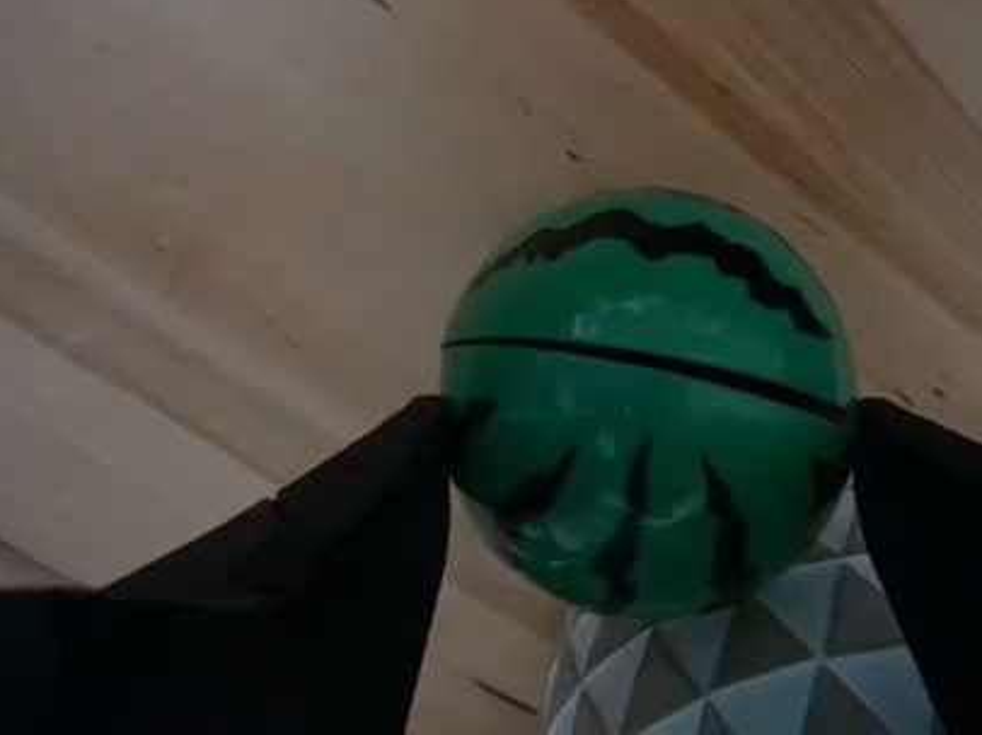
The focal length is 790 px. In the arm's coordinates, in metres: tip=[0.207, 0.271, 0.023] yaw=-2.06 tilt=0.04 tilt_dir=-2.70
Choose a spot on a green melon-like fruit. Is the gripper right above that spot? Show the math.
Green melon-like fruit: at (649, 409)
Going straight down, the gripper lands at: (653, 443)
Gap right in the image ≈ -0.003 m
Gap up in the image ≈ 0.012 m
Image right, in the arm's axes = (cos(yaw), sin(yaw)) = (cos(-2.06), sin(-2.06)) = (-0.470, -0.883)
Image up, in the arm's axes = (-sin(yaw), cos(yaw)) = (0.883, -0.470)
Move = gap right × image right + gap up × image up = -0.003 × (-0.470, -0.883) + 0.012 × (0.883, -0.470) = (0.012, -0.003) m
New position = tip + move = (0.207, 0.271) + (0.012, -0.003) = (0.219, 0.268) m
Distance to move = √(0.012² + (-0.003)²) = 0.012 m
Lined up (within 0.02 m)? 0.012 < 0.02, so yes
